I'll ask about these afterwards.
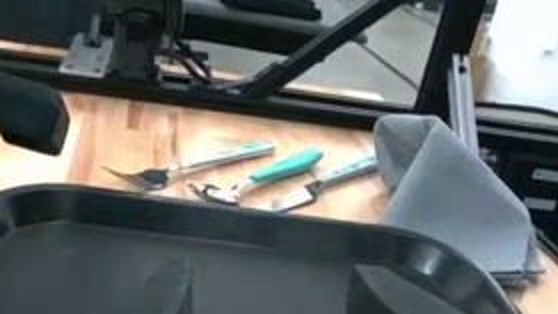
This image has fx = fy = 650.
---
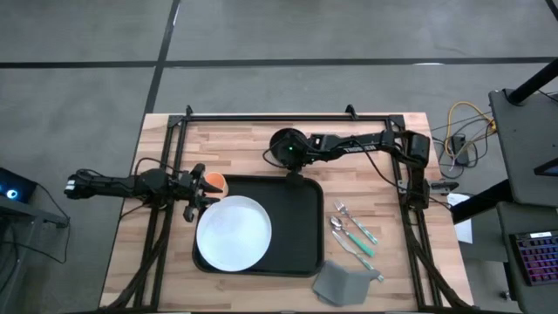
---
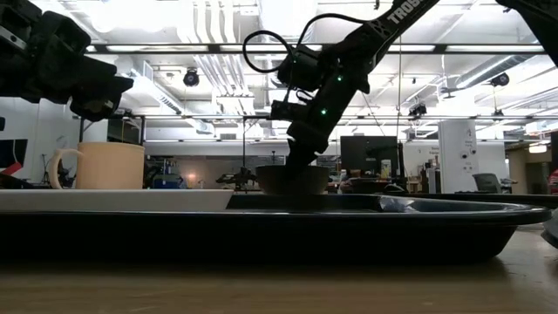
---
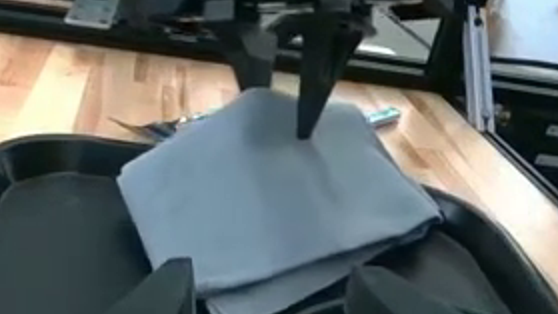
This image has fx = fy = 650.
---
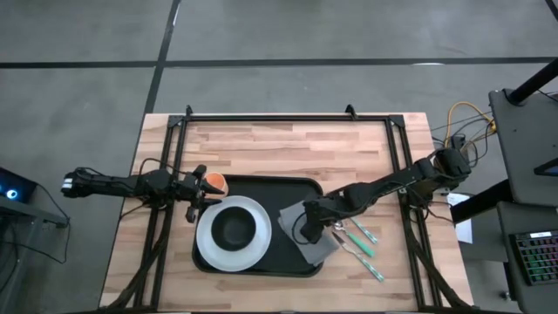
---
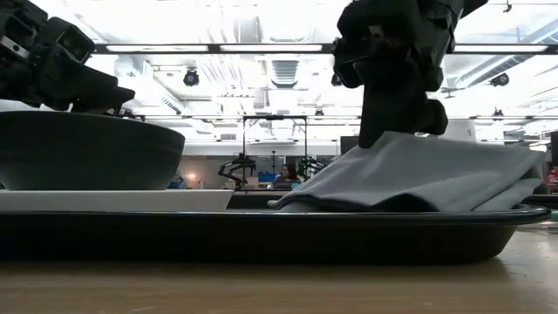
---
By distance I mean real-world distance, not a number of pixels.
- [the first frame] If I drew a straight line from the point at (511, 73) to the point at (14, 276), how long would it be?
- 3645 mm
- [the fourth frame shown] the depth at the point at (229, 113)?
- 407 mm
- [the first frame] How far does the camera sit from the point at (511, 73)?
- 3694 mm
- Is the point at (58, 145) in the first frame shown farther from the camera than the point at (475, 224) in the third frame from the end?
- nope
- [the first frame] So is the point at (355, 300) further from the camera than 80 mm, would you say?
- yep
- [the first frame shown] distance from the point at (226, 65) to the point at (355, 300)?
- 794 mm
